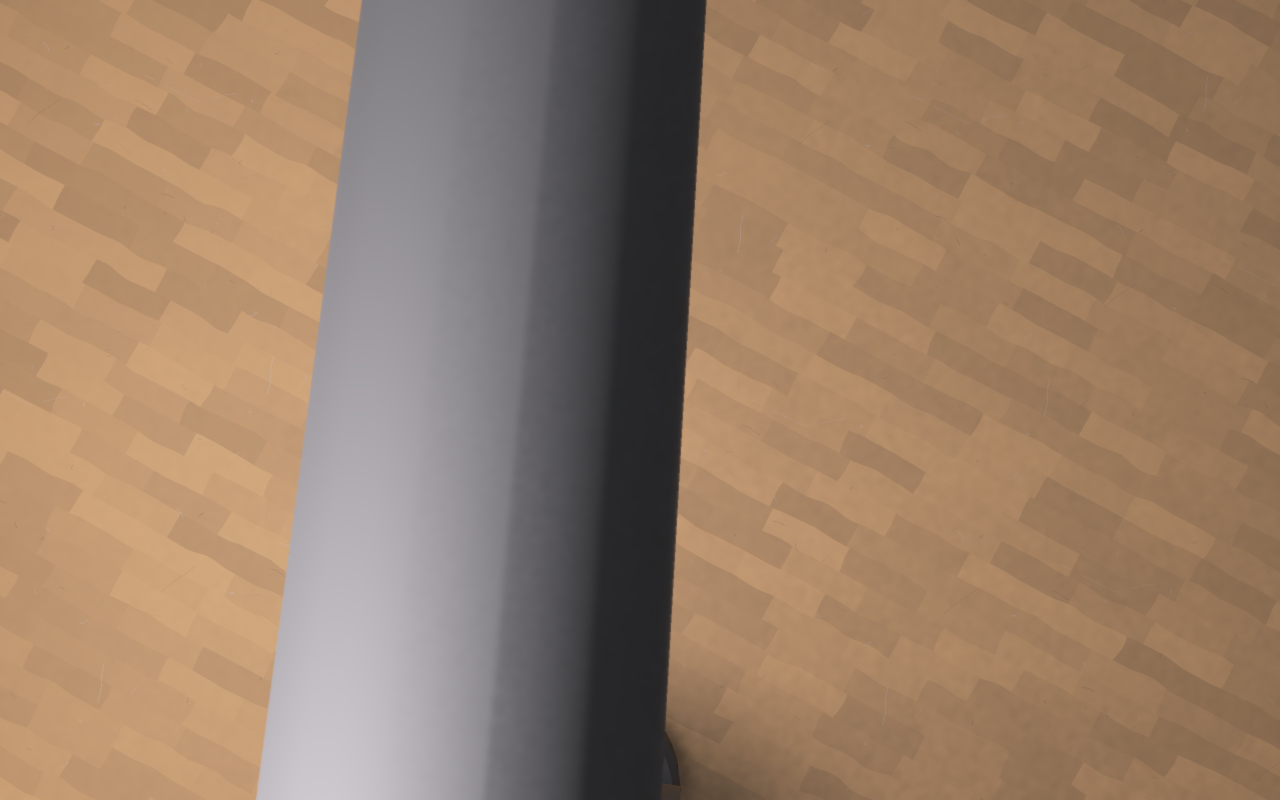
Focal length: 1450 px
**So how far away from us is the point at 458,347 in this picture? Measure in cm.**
19.5

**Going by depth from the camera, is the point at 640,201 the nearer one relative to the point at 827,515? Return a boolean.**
True

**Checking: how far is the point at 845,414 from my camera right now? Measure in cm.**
75.7

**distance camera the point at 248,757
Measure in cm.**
74.9

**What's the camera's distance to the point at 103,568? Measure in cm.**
75.4

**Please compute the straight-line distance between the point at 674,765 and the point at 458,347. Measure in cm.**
55.7

